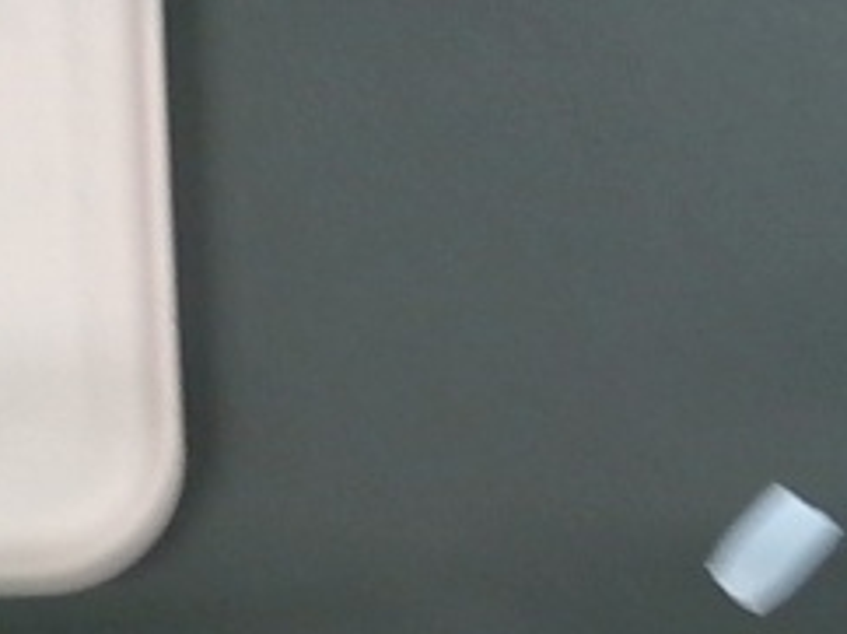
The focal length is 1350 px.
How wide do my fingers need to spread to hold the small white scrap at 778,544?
roughly 0.030 m
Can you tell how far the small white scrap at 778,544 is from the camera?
About 0.334 m.
